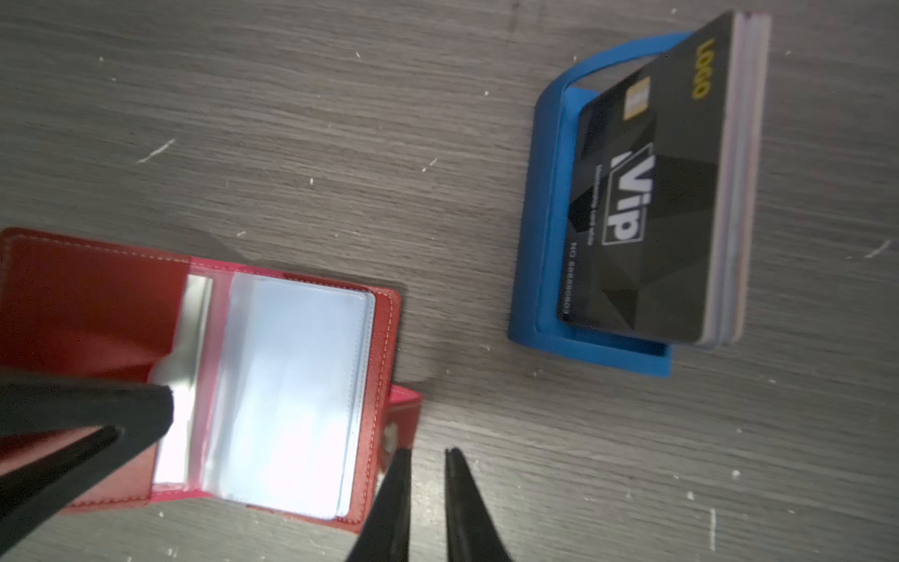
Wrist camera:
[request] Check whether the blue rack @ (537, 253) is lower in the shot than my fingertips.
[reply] no
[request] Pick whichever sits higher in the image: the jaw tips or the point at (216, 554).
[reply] the jaw tips
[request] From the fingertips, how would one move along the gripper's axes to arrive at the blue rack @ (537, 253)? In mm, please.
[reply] 45 millimetres right, 39 millimetres up and 60 millimetres forward
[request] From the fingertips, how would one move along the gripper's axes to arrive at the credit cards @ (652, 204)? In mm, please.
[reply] 72 millimetres right, 63 millimetres up and 39 millimetres forward
